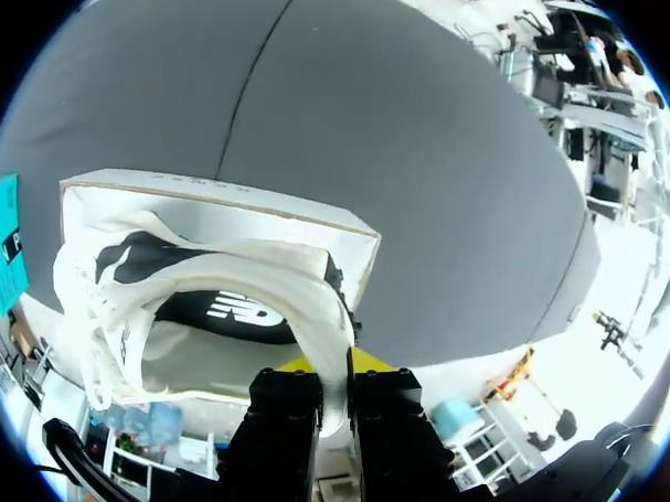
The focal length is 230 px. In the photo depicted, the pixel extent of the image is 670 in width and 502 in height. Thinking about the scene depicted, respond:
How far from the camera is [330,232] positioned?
212 millimetres

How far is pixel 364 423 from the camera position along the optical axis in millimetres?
60

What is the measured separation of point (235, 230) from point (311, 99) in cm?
18.6

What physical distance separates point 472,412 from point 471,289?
10.317 ft

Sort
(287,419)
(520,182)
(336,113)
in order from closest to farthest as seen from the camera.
1. (287,419)
2. (336,113)
3. (520,182)

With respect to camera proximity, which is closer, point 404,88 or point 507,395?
point 404,88

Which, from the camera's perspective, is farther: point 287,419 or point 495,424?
point 495,424

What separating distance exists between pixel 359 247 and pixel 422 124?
0.216 metres

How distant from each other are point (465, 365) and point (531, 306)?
6.690ft

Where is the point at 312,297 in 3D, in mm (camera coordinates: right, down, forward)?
(-10, 21, 104)

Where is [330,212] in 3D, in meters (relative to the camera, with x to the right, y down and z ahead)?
(-0.005, -0.043, 0.257)

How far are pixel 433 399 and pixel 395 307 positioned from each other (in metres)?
2.760

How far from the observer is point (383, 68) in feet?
0.794

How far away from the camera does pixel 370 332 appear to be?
1.333 ft

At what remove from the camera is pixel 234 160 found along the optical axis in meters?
0.250

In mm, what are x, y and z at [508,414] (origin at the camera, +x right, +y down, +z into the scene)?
(3091, 2862, 2478)

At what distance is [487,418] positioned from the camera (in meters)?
2.622

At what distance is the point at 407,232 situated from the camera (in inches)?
13.57

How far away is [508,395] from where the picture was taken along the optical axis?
2.695 meters

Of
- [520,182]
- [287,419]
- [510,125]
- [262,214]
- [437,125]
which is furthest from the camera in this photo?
[520,182]

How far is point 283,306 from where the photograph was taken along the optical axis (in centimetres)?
9.7

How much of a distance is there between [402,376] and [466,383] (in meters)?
3.306
